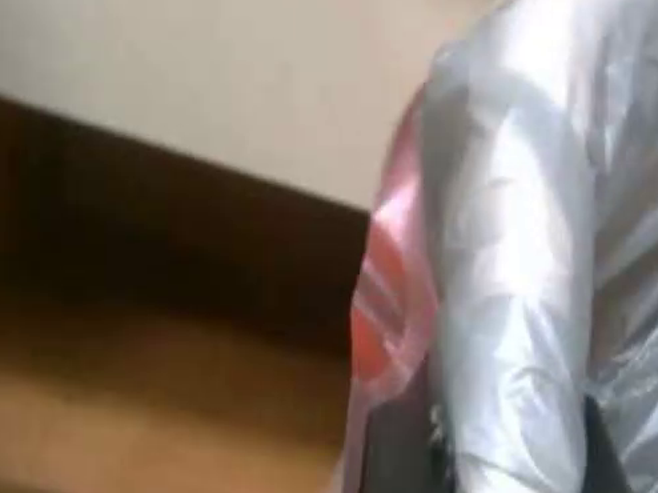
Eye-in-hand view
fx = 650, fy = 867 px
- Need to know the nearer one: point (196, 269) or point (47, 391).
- Point (47, 391) is the nearer one.
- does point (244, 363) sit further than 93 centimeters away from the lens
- No.
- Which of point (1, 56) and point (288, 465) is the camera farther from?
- Point (288, 465) is further away.
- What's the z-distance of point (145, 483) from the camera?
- Looks like 50.9 centimeters.
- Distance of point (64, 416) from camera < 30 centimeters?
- No.
